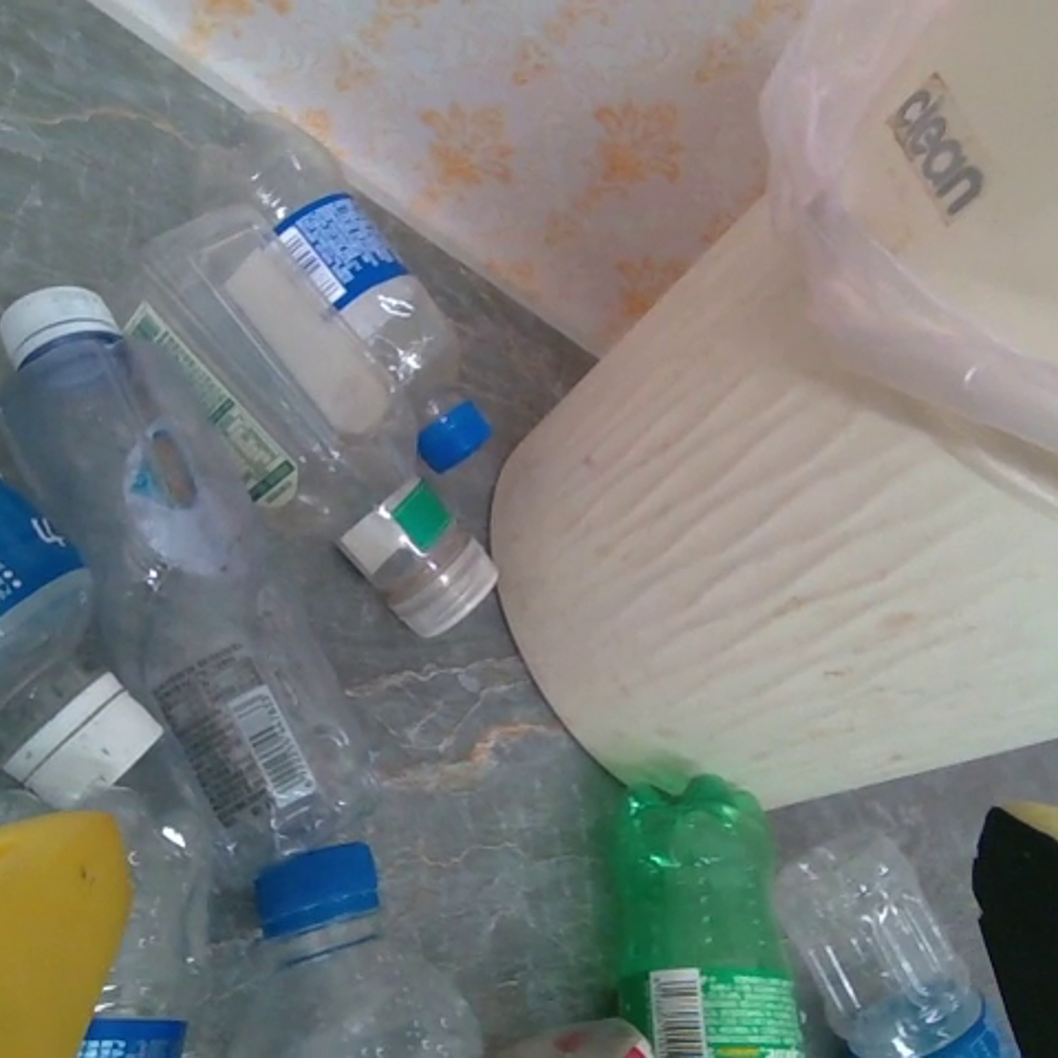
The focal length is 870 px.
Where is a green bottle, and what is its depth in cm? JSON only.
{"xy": [704, 968], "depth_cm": 28.4}
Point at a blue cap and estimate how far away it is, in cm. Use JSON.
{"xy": [316, 887], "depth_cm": 22.6}
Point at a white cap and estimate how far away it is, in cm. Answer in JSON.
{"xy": [51, 314], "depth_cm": 25.7}
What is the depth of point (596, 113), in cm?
46.4
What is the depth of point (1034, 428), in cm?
18.9
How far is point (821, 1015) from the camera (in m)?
0.381
